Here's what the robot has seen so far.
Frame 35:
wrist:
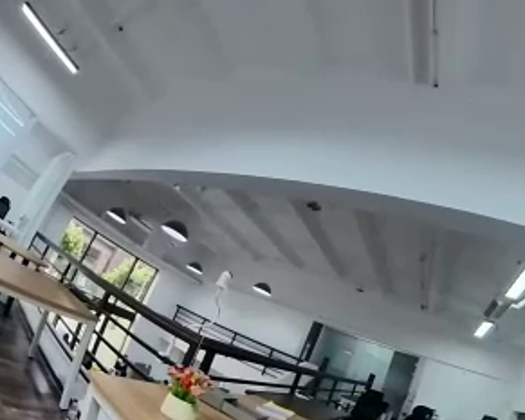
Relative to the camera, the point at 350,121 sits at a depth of 209 centimeters.
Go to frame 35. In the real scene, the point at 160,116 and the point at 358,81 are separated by 287 centimeters, point to point.
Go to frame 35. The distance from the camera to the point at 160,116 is 424 centimeters.
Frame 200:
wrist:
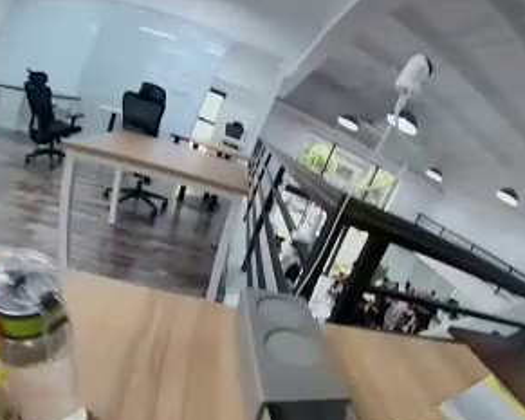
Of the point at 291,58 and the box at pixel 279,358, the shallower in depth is the box at pixel 279,358.
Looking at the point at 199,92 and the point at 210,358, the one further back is the point at 199,92.
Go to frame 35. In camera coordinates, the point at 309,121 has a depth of 233 centimeters.
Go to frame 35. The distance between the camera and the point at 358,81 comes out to 247 centimeters.
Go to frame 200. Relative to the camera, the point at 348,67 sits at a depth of 582 centimeters.
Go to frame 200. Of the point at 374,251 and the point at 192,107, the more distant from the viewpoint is the point at 192,107.
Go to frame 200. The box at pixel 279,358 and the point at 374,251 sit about 52 centimeters from each other.
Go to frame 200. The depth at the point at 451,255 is 73 centimeters.
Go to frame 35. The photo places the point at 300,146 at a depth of 214 centimeters.
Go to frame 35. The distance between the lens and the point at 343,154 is 187 centimeters.
